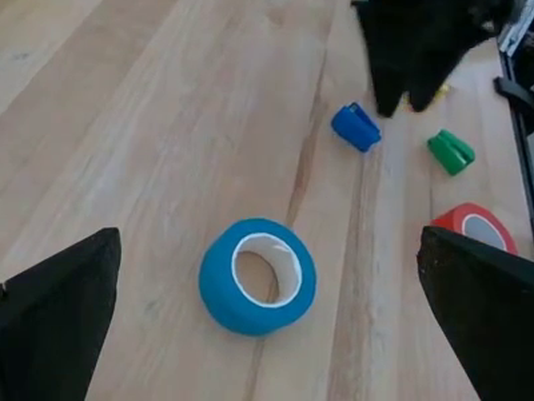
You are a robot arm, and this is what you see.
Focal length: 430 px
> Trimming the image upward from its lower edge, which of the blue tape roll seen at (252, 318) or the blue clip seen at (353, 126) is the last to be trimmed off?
the blue clip
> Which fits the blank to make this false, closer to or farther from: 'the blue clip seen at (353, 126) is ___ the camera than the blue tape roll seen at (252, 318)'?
closer to
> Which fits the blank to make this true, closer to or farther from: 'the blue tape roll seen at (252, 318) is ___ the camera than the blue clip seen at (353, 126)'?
closer to
